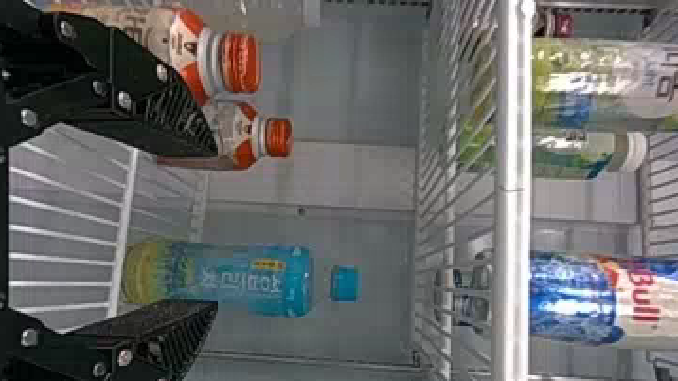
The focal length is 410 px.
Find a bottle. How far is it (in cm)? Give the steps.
Pixel: (252, 137)
Endpoints: (225, 103), (225, 169)
Size in the image = 169 - 103 = 66 px
Real size ≈ 6.0 cm
Depth = focal length * real size / size in the image = 410 * 6.0 / 66 = 37.3 cm
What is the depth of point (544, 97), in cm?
24.8
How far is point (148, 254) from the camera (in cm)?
35.6
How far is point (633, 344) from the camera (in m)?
0.221
